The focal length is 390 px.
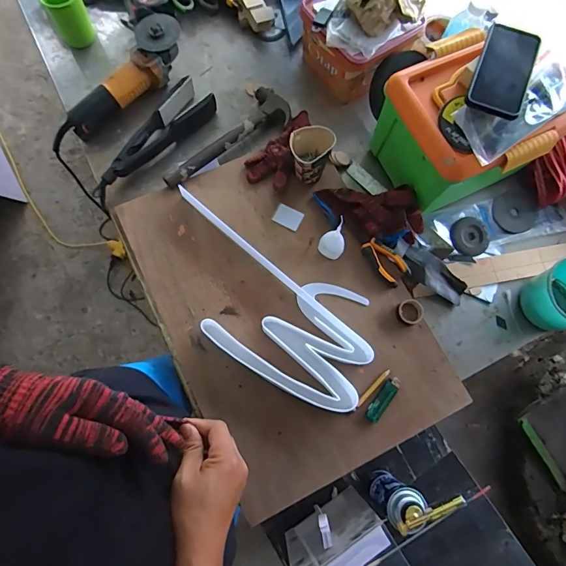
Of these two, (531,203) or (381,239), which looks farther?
(531,203)

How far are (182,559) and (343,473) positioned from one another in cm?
32.6

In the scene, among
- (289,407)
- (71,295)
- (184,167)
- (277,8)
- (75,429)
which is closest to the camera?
(75,429)

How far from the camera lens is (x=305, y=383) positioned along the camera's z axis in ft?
2.117

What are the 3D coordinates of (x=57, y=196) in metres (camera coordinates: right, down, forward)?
(-0.873, -0.334, 1.520)

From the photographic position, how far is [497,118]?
1.973 feet

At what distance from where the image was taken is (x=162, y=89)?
827mm

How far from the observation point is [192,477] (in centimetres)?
41.1

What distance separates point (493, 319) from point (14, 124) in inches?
72.69

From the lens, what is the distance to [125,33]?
85.8cm

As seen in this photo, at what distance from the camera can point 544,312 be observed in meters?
0.678

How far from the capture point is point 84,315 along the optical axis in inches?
55.59

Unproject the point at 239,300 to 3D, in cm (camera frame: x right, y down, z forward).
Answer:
(-7.8, 3.2, 70.7)

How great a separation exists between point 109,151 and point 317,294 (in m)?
0.518

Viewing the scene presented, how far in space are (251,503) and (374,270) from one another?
1.438 feet

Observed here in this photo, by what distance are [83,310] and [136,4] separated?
3.237 ft

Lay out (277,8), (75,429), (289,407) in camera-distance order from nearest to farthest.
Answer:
(75,429) < (289,407) < (277,8)

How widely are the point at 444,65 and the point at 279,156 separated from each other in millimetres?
313

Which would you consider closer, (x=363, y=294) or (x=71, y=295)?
(x=363, y=294)

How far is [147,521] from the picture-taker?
0.346 meters

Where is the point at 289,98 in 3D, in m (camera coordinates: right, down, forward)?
(0.015, -0.400, 0.855)

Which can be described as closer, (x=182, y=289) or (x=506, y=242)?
(x=182, y=289)

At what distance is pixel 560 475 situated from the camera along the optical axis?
3.893 ft
